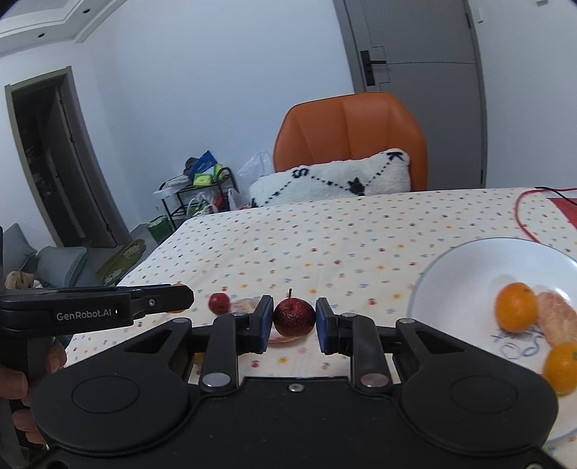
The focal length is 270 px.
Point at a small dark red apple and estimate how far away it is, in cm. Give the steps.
Location: (293, 316)
Edges: (277, 305), (309, 331)
Span in pixels = √((309 − 277)² + (331 − 305)²) = 41 px
True span ≈ 2.0 cm
Distance from the camera = focal length × true span / span in pixels = 270 × 2.0 / 41 = 13.2 cm
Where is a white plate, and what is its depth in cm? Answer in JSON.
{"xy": [455, 292], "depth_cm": 20.8}
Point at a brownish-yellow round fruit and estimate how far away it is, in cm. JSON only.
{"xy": [515, 303], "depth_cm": 15.4}
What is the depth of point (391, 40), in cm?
124.2
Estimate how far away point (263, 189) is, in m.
0.773
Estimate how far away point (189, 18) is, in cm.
137.7
